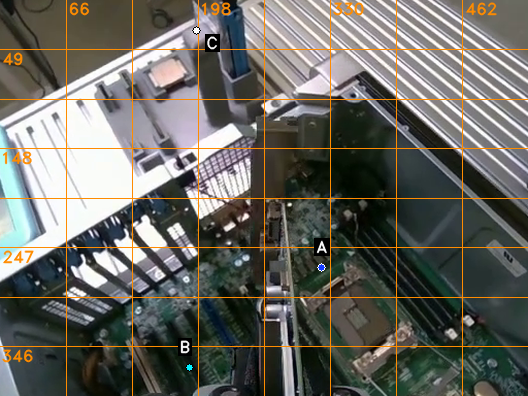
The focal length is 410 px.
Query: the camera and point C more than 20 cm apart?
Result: yes
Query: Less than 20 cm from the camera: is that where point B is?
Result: no
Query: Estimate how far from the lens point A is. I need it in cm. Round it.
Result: 42 cm
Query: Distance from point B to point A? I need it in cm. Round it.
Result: 17 cm
